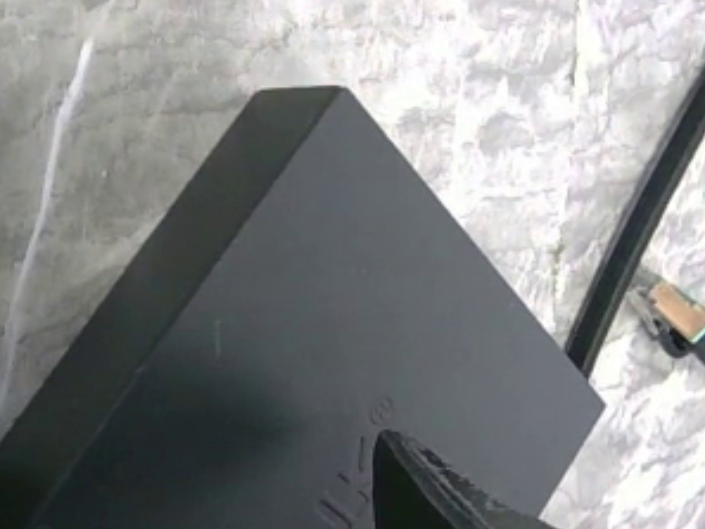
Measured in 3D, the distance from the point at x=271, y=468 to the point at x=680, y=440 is 161mm.
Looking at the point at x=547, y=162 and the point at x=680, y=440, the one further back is the point at x=680, y=440.
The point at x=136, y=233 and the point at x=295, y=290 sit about 31mm from each other.
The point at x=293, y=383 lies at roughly 155mm from the camera.
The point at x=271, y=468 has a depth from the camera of 154mm.
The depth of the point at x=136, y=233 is 160mm.
